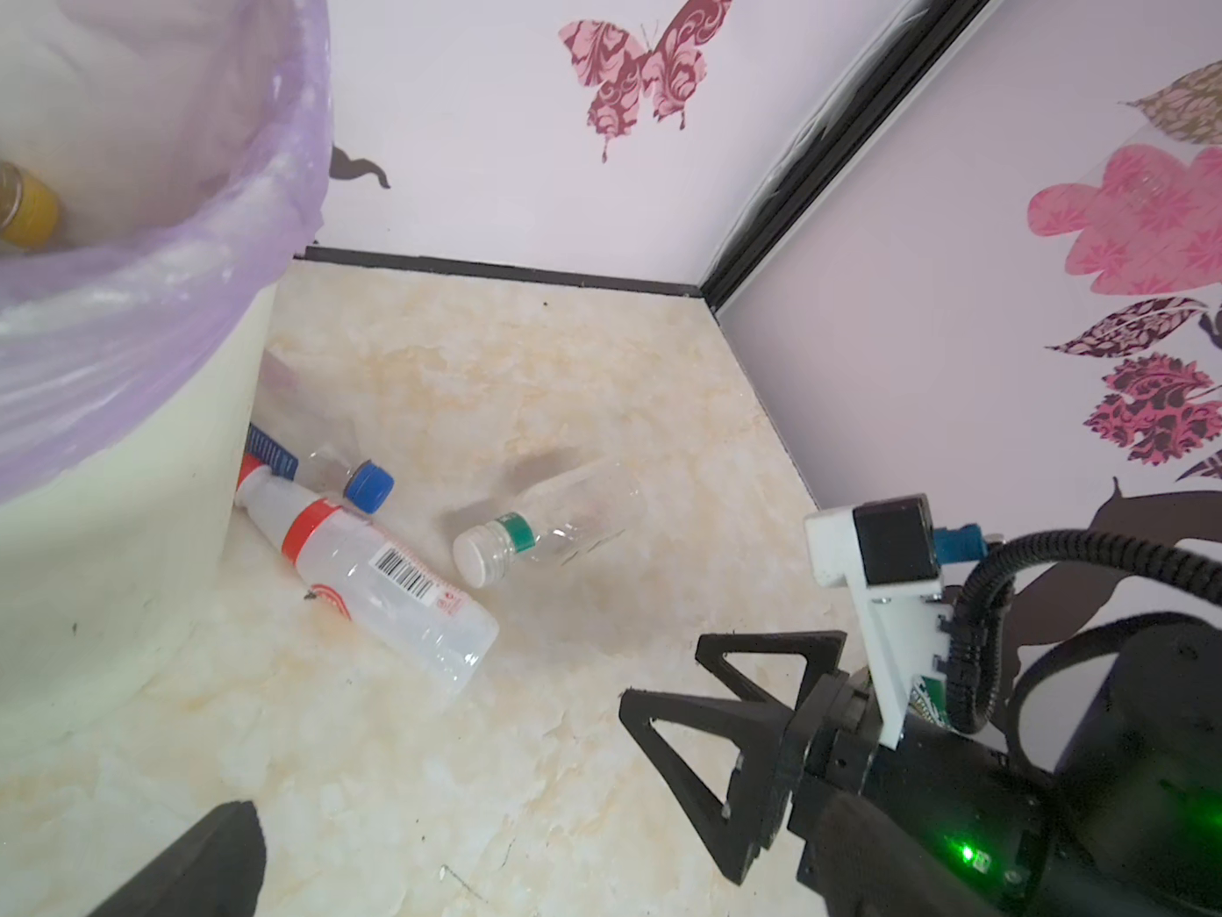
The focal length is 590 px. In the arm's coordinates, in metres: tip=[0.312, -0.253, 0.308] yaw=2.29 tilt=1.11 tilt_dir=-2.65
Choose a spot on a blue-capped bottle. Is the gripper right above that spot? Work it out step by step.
Blue-capped bottle: at (300, 440)
Spot straight below the gripper: (302, 903)
Offset right in the picture ≈ -0.057 m
Offset up in the picture ≈ 0.240 m
Picture right, in the arm's axes = (cos(yaw), sin(yaw)) = (cos(2.29), sin(2.29)) = (-0.659, 0.752)
Picture up, in the arm's axes = (-sin(yaw), cos(yaw)) = (-0.752, -0.659)
Move = offset right × picture right + offset up × picture up = -0.057 × (-0.659, 0.752) + 0.240 × (-0.752, -0.659) = (-0.143, -0.201) m
Goal = tip + move = (0.312, -0.253) + (-0.143, -0.201) = (0.169, -0.454) m
Distance to move = √((-0.143)² + (-0.201)²) = 0.247 m
Lined up (within 0.02 m)? 0.247 ≥ 0.02, so no
